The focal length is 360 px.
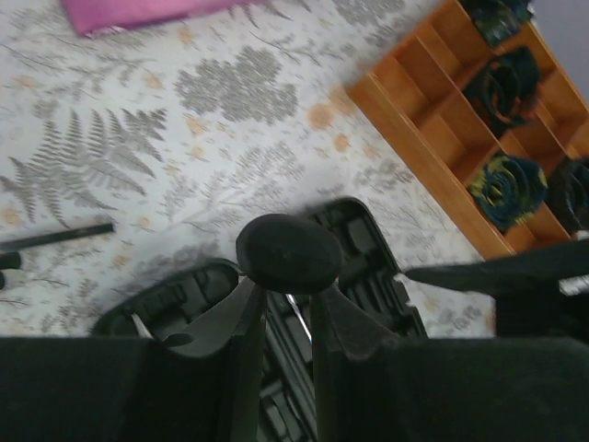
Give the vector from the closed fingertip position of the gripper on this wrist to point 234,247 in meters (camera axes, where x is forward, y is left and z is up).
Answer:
(0.219, 0.061, -0.003)

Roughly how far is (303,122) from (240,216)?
0.130 m

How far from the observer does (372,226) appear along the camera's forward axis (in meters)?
0.390

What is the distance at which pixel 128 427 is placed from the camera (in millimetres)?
29

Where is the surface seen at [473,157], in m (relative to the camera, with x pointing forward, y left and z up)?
(0.450, -0.224, 0.088)

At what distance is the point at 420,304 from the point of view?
1.438 feet

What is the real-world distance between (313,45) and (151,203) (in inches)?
10.19

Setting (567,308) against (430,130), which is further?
(430,130)

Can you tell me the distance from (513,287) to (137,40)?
0.393m

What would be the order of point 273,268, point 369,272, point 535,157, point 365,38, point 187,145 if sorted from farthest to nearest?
point 535,157, point 365,38, point 369,272, point 187,145, point 273,268

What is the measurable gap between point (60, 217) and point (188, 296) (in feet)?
0.440

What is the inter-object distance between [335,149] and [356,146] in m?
0.029

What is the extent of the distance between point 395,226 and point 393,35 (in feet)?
0.812

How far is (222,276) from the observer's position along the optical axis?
13.85 inches

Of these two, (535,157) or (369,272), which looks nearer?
(369,272)

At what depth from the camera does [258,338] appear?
0.252 ft

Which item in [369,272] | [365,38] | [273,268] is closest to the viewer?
[273,268]

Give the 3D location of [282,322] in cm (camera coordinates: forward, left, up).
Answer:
(35.3, 1.5, -9.5)

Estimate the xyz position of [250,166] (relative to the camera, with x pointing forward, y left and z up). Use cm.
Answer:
(38.1, 4.9, 6.4)

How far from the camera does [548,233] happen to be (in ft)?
1.575

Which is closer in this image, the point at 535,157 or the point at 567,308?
the point at 567,308

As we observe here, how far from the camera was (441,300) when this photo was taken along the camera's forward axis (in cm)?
45.0

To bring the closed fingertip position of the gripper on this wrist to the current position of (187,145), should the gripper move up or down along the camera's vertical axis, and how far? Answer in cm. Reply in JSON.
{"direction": "up", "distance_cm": 10.0}

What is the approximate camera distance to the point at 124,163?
0.340m

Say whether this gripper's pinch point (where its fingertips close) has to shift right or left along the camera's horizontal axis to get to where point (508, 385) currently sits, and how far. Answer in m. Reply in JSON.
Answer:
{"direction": "right", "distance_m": 0.023}

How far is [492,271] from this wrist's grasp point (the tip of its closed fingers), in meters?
0.140

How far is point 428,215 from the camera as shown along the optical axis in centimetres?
45.3
